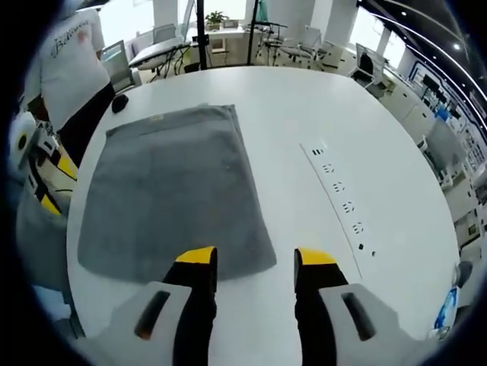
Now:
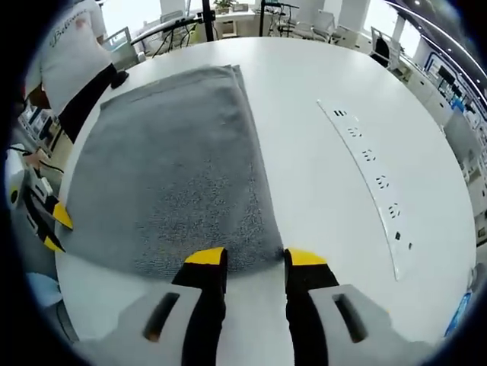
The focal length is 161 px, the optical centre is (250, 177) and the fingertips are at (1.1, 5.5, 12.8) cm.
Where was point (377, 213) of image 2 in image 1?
[342, 230]
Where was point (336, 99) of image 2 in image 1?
[317, 135]
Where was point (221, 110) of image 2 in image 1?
[221, 154]
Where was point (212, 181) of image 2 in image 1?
[215, 215]
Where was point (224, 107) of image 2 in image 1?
[224, 150]
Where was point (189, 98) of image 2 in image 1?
[194, 140]
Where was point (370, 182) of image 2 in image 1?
[337, 208]
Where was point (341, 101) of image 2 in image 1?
[321, 136]
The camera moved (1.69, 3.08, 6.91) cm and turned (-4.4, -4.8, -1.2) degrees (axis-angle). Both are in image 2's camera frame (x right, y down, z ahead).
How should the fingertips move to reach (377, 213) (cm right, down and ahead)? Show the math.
Same point in image 1: (342, 230)
Lens distortion: too large to triangulate
Depth by eye ≈ 13.9 cm
Right of the camera ≈ 14.6 cm
Down from the camera ≈ 4.1 cm
From the fingertips = (right, down, depth) - fingertips = (14.6, 4.1, 13.9) - (1.1, 5.5, 12.8) = (13.5, -1.4, 1.1) cm
Between the fingers? no
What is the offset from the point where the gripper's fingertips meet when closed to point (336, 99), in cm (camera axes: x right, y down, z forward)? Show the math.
Same point in image 1: (317, 135)
Lens distortion: too large to triangulate
Depth by eye ≈ 23.1 cm
Right of the camera ≈ 15.3 cm
Down from the camera ≈ -13.9 cm
From the fingertips = (right, down, depth) - fingertips = (15.3, -13.9, 23.1) - (1.1, 5.5, 12.8) = (14.2, -19.4, 10.3) cm
Between the fingers? no
